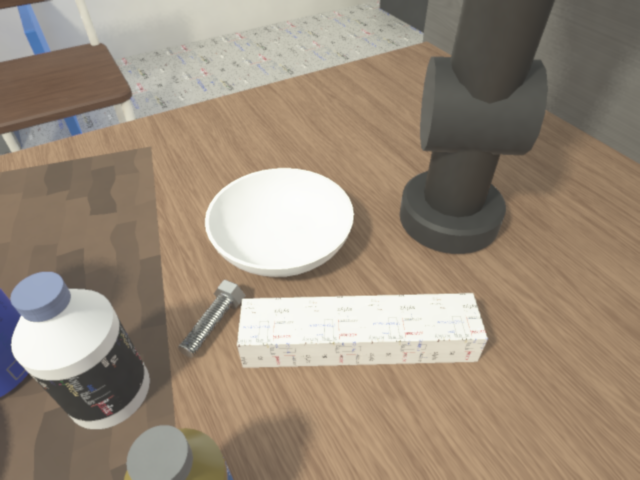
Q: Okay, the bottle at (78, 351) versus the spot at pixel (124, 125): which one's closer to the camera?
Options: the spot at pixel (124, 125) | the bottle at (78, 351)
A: the bottle at (78, 351)
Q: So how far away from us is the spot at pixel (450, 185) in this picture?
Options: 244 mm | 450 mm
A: 450 mm
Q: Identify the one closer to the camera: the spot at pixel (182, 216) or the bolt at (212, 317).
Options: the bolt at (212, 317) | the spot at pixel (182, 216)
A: the bolt at (212, 317)
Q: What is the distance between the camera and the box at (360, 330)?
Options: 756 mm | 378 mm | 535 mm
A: 378 mm
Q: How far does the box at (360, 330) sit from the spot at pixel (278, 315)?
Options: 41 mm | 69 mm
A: 69 mm
